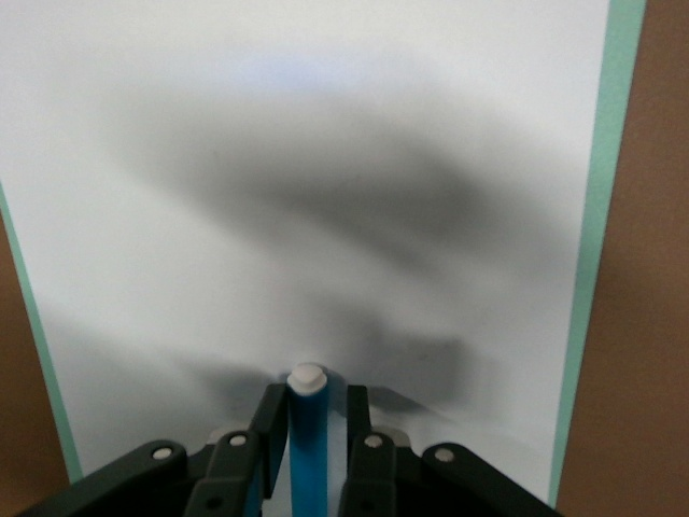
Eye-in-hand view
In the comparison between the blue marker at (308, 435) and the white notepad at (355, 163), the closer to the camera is the white notepad.
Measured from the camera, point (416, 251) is 5.8 inches away.
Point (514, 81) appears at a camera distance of 5.1 inches.
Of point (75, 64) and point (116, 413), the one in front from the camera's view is point (75, 64).
